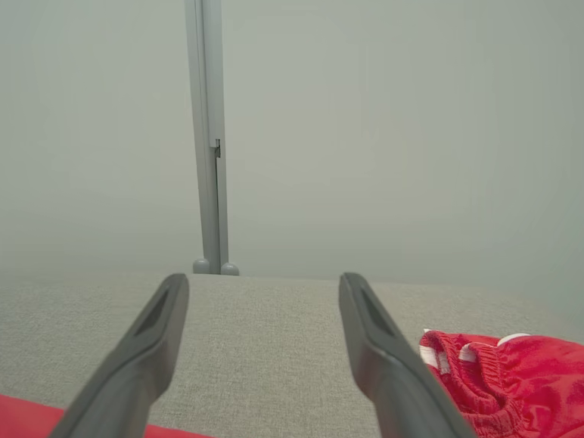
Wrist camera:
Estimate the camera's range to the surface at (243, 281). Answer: ~49.1 centimetres
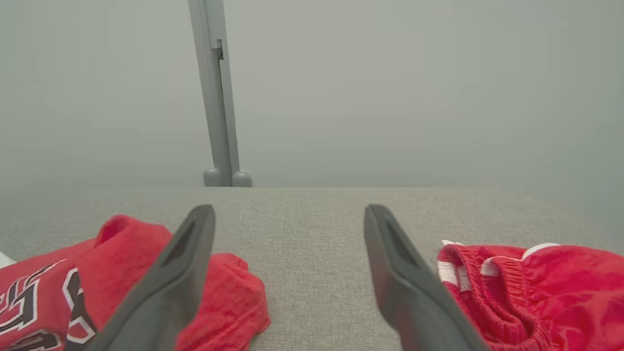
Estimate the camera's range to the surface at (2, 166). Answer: ~78.3 centimetres
